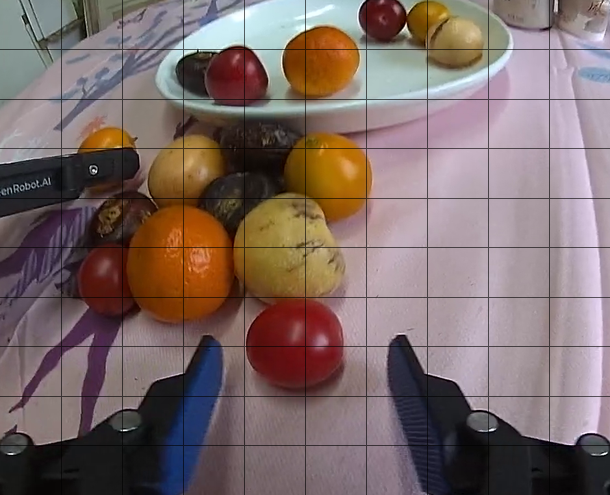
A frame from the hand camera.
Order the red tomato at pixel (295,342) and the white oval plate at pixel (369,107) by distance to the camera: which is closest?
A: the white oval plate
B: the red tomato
B
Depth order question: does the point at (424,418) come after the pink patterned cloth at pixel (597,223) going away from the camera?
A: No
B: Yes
A
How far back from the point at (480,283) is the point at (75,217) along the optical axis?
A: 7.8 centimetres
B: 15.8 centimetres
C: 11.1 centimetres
A
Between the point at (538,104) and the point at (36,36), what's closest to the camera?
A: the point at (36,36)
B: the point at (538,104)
B
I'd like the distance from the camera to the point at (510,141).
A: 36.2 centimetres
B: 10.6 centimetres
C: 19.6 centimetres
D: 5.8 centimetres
C
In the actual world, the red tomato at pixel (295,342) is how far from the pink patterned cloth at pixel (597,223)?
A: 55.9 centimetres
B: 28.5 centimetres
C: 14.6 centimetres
C
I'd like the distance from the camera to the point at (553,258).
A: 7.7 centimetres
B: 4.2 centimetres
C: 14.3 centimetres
C
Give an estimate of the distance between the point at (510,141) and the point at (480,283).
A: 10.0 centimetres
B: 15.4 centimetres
A
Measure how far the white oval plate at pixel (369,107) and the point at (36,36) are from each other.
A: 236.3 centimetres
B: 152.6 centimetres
B
